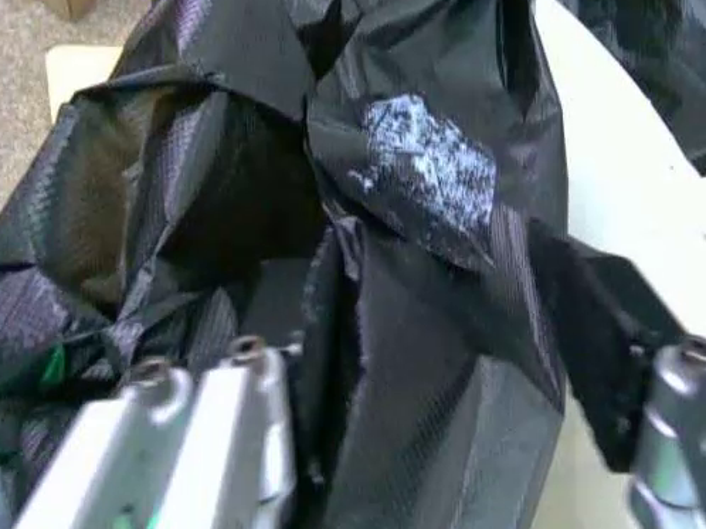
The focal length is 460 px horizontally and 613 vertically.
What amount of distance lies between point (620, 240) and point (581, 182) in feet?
0.10

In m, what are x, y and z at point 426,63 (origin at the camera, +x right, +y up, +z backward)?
(0.022, 0.045, -0.136)

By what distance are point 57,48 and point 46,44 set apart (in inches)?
1.44

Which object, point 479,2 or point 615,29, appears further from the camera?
point 615,29

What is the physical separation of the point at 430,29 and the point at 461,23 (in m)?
0.01

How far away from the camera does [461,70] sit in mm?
139

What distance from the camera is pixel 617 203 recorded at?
0.793 feet

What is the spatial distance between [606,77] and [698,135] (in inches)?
4.80

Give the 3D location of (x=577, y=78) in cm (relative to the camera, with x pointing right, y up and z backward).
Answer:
(11.8, 7.3, -23.3)

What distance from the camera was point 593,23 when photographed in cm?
27.0

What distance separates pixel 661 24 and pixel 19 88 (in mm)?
469

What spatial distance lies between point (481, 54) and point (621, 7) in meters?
0.18

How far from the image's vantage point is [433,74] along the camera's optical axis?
0.14m

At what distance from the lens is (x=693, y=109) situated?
28.1 cm

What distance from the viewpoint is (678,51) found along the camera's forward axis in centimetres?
25.6

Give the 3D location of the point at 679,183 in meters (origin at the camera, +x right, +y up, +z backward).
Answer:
(0.168, 0.031, -0.225)

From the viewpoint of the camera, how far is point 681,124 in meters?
0.29

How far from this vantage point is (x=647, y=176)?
0.23m

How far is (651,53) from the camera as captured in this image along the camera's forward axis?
26.2 centimetres
